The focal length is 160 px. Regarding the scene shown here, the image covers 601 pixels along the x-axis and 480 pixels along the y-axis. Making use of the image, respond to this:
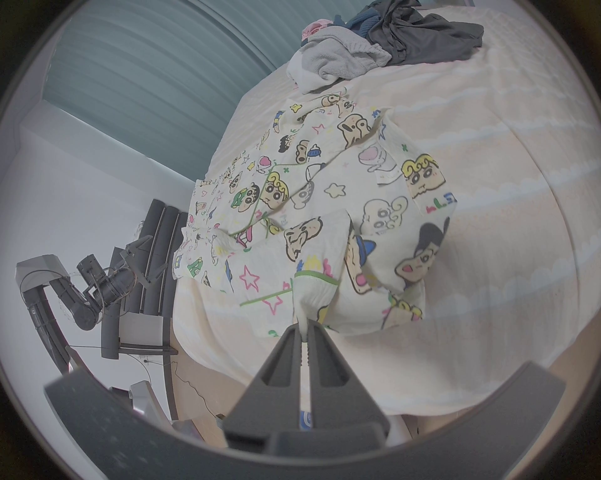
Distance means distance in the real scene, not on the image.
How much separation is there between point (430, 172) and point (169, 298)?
1922 millimetres

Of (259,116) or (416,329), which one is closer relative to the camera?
(416,329)

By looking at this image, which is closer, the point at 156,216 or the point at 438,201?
the point at 438,201

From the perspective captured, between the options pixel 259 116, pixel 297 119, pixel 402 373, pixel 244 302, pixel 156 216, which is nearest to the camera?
pixel 402 373

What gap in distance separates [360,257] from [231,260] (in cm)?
13.9

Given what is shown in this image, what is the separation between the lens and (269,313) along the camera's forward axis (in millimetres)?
144

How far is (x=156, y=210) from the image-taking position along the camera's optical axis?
140.3cm

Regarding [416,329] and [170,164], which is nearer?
[416,329]

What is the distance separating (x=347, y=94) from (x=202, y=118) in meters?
1.711

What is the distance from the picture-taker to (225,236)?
0.225 m

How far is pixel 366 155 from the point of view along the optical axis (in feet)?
0.548

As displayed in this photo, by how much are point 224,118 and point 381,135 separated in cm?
176.6

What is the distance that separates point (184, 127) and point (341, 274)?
2032mm

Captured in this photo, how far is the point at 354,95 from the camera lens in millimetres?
218

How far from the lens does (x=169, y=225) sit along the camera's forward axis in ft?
4.915

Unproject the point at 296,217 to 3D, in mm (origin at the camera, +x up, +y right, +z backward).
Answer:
(27, -4, -196)

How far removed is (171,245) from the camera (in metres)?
1.469

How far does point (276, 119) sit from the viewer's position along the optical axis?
29.0cm

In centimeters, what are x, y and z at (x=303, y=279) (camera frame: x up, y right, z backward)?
(-2.3, 0.2, -9.3)

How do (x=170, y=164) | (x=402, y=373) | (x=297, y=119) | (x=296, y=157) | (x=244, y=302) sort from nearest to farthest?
(x=402, y=373), (x=244, y=302), (x=296, y=157), (x=297, y=119), (x=170, y=164)

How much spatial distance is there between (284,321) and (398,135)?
20.0cm

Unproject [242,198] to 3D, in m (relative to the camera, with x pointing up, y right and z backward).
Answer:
(0.078, -0.110, -0.294)

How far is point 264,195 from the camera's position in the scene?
20.3cm
